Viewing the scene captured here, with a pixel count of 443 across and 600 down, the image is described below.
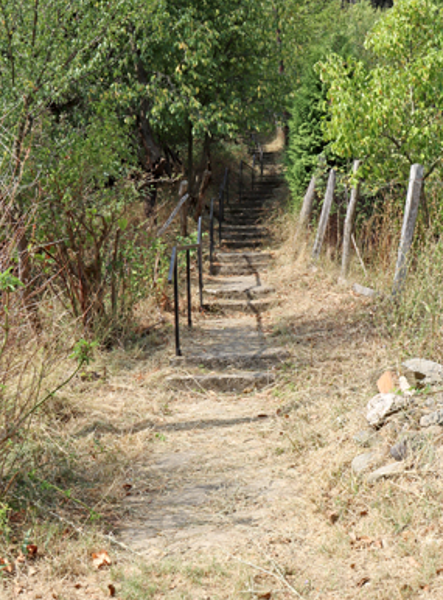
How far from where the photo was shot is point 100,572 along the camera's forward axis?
394 cm

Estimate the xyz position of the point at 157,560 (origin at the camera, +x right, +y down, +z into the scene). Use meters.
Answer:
(-0.33, 1.34, 4.07)

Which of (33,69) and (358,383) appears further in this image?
(33,69)

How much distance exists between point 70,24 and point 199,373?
380cm

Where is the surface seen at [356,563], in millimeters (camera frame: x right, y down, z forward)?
(682, 1328, 3959)

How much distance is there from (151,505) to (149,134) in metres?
12.8

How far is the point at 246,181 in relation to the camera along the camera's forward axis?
83.6 feet

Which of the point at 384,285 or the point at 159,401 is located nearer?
the point at 159,401

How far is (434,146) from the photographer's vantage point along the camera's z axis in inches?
396

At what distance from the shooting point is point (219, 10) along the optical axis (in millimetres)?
15627

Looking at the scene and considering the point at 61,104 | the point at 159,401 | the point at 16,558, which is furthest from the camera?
the point at 61,104

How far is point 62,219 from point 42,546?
14.0ft

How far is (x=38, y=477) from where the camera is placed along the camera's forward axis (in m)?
4.62

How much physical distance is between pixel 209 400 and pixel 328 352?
128cm

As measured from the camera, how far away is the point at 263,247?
16.3 metres

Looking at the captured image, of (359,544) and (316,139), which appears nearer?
(359,544)

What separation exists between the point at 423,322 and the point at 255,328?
9.72 ft

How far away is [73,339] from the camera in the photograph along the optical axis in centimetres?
757

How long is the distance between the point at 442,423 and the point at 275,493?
111cm

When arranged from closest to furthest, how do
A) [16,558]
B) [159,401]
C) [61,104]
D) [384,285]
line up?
[16,558] < [159,401] < [384,285] < [61,104]

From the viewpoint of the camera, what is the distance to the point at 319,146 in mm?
15794

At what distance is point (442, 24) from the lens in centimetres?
1069

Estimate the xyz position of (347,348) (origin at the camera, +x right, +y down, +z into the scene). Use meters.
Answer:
(1.19, 0.46, 7.39)
